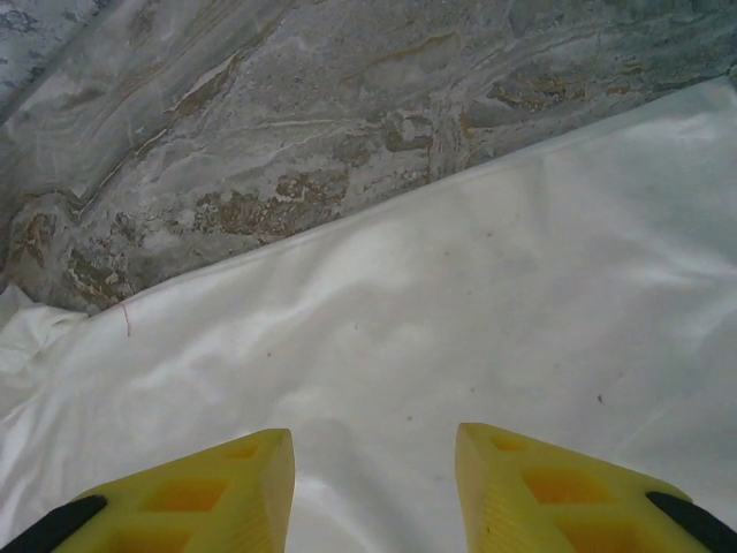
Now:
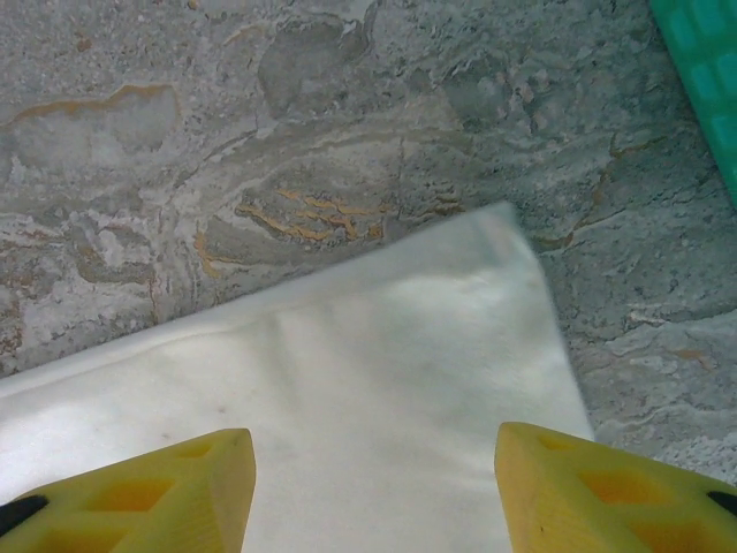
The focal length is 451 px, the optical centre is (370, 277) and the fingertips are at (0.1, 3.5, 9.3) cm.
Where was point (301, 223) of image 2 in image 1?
[529, 95]
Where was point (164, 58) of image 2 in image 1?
[453, 19]
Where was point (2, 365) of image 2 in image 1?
[331, 211]
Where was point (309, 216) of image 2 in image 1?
[535, 90]
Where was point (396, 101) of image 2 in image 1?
[596, 13]
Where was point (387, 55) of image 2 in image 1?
out of view
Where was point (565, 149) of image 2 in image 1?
[721, 15]
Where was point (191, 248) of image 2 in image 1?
[457, 122]
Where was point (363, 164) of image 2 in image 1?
[572, 53]
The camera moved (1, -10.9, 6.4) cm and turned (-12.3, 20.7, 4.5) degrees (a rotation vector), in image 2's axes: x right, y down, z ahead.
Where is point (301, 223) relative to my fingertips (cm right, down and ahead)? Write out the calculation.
Same point in image 1: (529, 95)
Lens distortion: small
Corrected for the turn = (529, 95) rotated by (12.3, -20.7, -4.5) degrees = (348, -23)
Parallax in y = -23 − 223 = -246 px
Pixels from centre = -23 − 277 = -300 px
Depth = (focal length × move down − pixels from centre × move ahead) ÷ parallax = (451 × (-10.9) − (-300) × 6.4) ÷ (-246) = (-4915.9 − (-1920)) ÷ (-246) = -2995.9 ÷ (-246) = 12.2 cm
Right of the camera = (x − centre x) × depth ÷ focal length = (301 − 370) × 12.2 ÷ 451 = -1.9 cm
Down from the camera = (y − centre y) × depth ÷ focal length = (223 − 277) × 12.2 ÷ 451 = -1.5 cm
From the fingertips = (right, down, depth) − fingertips = (-1.9, -1.5, 12.2) − (0.1, 3.5, 9.3) = (-2.0, -5.0, 2.9) cm
Between the fingers? no
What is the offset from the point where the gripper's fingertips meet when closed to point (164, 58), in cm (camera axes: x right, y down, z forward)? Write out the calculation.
Same point in image 1: (453, 19)
Lens distortion: small
Corrected for the turn = (453, 19) rotated by (12.3, -20.7, -4.5) degrees = (259, -133)
Parallax in y = -133 − 58 = -191 px
Pixels from centre = -133 − 277 = -410 px
Depth = (focal length × move down − pixels from centre × move ahead) ÷ parallax = (451 × (-10.9) − (-410) × 6.4) ÷ (-191) = (-4915.9 − (-2624)) ÷ (-191) = -2291.9 ÷ (-191) = 12.0 cm
Right of the camera = (x − centre x) × depth ÷ focal length = (164 − 370) × 12.0 ÷ 451 = -5.5 cm
Down from the camera = (y − centre y) × depth ÷ focal length = (58 − 277) × 12.0 ÷ 451 = -5.8 cm
From the fingertips = (right, down, depth) − fingertips = (-5.5, -5.8, 12.0) − (0.1, 3.5, 9.3) = (-5.6, -9.3, 2.7) cm
Between the fingers? no
